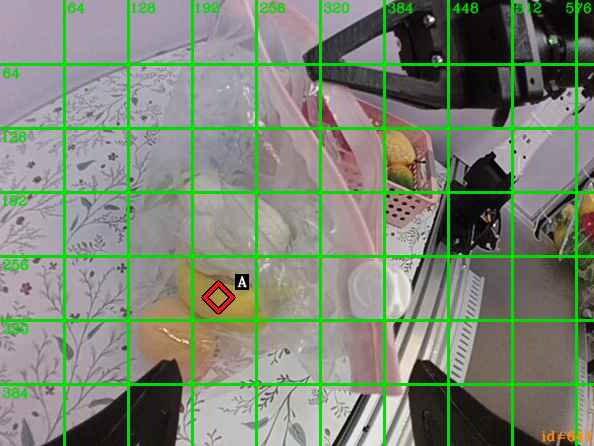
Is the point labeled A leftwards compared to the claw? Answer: yes
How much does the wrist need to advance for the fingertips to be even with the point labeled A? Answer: approximately 0.125 m
